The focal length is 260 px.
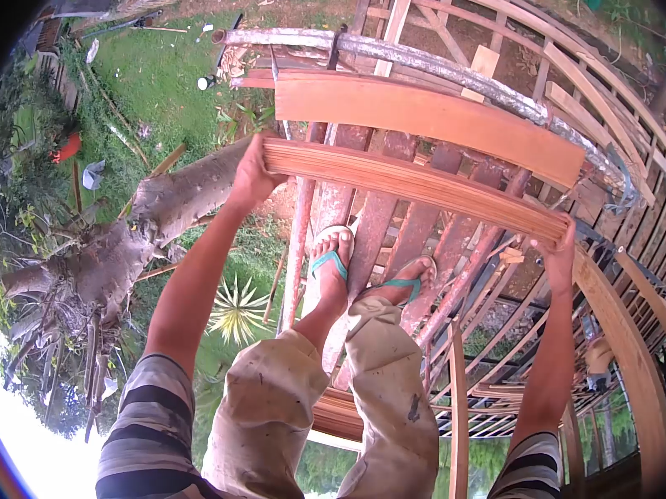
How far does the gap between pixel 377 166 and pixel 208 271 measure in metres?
0.297

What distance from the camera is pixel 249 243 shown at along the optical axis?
295.1cm

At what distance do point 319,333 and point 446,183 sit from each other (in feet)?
1.324

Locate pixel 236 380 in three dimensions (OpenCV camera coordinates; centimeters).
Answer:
(-15.2, 20.0, 33.8)

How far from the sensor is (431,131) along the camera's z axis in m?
0.367

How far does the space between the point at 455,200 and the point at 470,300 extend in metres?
2.023

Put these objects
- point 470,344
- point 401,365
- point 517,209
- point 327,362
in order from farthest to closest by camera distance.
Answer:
point 470,344, point 327,362, point 401,365, point 517,209

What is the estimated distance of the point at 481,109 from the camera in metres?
0.315

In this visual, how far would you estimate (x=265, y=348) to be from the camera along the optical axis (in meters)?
0.387

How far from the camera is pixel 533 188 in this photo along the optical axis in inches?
70.17

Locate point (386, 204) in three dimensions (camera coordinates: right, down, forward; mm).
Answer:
(115, -98, 538)

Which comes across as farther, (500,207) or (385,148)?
(385,148)

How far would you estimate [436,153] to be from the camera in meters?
0.448

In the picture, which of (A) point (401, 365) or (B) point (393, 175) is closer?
(B) point (393, 175)

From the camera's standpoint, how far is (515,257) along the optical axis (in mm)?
1710

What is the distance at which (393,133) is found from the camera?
17.87 inches

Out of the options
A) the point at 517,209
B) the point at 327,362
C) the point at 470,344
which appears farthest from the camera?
the point at 470,344

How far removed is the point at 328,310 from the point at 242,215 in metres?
0.304

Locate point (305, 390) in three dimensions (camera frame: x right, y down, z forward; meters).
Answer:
(-0.046, 0.219, 0.355)

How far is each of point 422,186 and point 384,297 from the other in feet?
0.964

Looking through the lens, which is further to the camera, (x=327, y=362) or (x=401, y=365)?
(x=327, y=362)

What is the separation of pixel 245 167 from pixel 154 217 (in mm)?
1025

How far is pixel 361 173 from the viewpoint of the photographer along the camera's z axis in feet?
1.311
